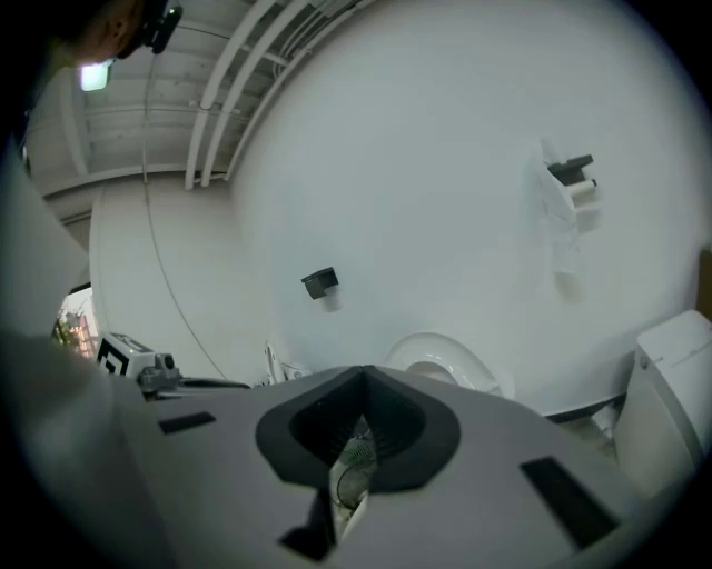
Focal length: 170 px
* **the spot at 314,365 compared to the spot at 241,265, nearer:** The spot at 314,365.
* **the spot at 437,296 depth value:** 0.64 m.
* **the spot at 263,359 z distance from camera:** 1.49 m.
* **depth to the spot at 217,229:** 1.42 m.
* **depth to the spot at 244,366:** 1.34 m.
* **the spot at 330,297 range from camera:** 0.99 m.
